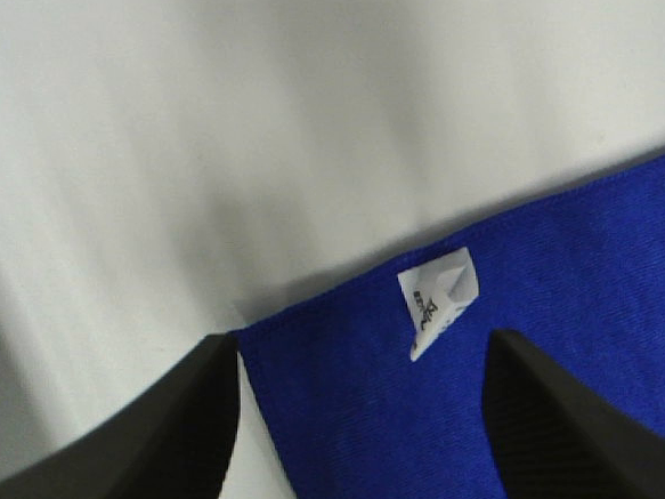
<question>How much further along its pointing direction must the tool tip go to reach the level of the tag seen at column 439, row 299? Reply in plain English.</question>
<answer>Looks like 0.049 metres.</answer>
<question>How far should the hand move laterally to line up with the tag seen at column 439, row 299? Reply in plain English.</question>
<answer>0.025 metres to the right or so.</answer>
